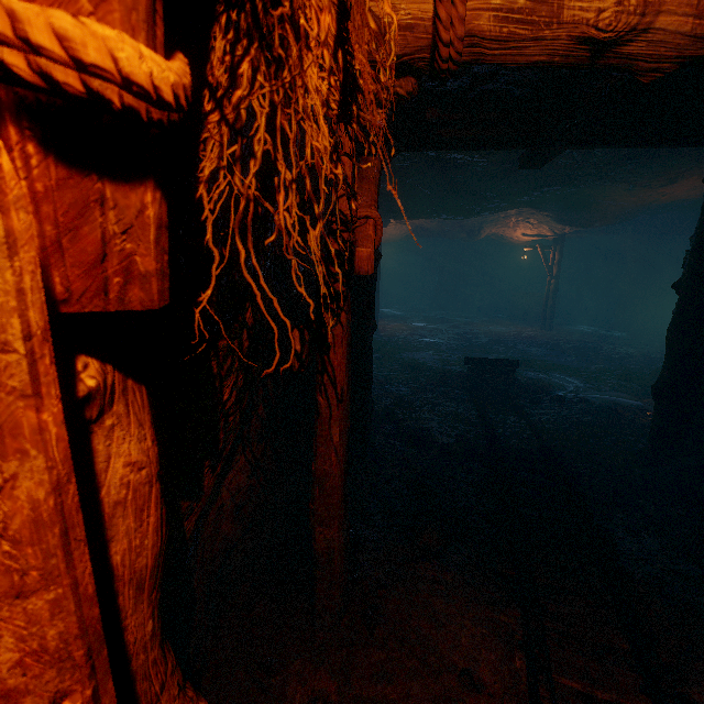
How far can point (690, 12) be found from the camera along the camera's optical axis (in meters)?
1.47

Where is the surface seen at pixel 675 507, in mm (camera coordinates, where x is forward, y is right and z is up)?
(4203, 3868, -1859)

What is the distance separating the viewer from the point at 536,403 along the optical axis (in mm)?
7398

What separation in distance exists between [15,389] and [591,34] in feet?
7.58

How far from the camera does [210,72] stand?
0.77 metres

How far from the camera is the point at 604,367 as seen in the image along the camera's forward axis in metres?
10.4

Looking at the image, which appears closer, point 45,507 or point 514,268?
point 45,507

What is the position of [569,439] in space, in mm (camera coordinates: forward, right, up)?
(5707, 3522, -1418)

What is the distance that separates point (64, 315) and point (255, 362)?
1.78m

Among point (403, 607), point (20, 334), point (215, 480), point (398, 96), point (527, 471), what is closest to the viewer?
point (20, 334)

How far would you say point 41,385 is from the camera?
1.43ft

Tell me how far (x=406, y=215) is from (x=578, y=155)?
570cm

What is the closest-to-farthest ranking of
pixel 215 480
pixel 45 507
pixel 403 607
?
pixel 45 507 < pixel 215 480 < pixel 403 607

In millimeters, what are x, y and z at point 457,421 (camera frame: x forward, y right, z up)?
(6312, 1884, -1253)

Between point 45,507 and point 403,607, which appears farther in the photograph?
point 403,607

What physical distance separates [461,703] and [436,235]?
67.8 ft

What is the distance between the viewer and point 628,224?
1605 cm

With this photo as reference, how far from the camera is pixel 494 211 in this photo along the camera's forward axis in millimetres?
11766

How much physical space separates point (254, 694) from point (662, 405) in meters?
5.53

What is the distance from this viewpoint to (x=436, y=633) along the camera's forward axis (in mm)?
2564

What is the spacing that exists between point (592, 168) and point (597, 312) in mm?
16787

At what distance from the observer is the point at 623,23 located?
4.80 feet

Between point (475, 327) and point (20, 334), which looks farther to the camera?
point (475, 327)
